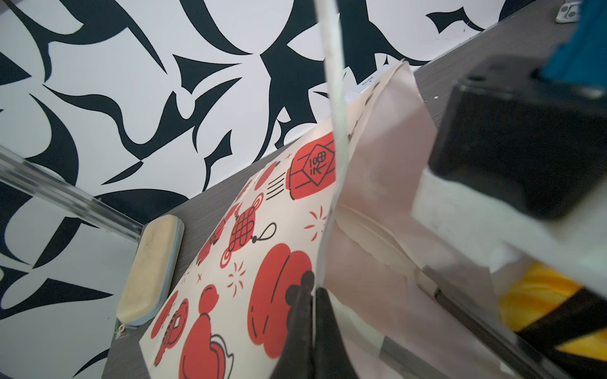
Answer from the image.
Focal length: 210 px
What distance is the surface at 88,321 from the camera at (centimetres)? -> ~39.9 centimetres
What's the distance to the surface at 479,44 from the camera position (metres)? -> ~0.474 metres
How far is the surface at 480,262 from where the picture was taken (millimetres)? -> ~62 millimetres
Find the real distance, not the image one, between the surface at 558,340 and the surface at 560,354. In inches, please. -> ~0.4 inches
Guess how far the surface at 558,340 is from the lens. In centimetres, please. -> ~10.4 centimetres
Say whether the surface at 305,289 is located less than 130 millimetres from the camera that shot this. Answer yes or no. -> yes
